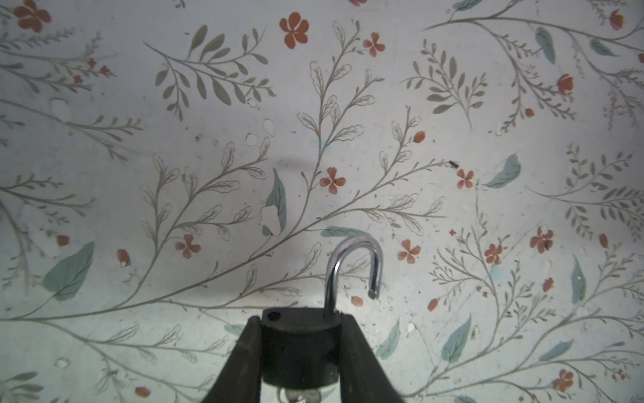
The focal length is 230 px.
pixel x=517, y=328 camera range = 0.149 meters
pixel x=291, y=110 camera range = 0.125 meters
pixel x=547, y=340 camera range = 0.152 meters
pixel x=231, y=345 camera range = 0.129 meters
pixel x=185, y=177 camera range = 0.121 meters
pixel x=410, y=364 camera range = 0.142 meters
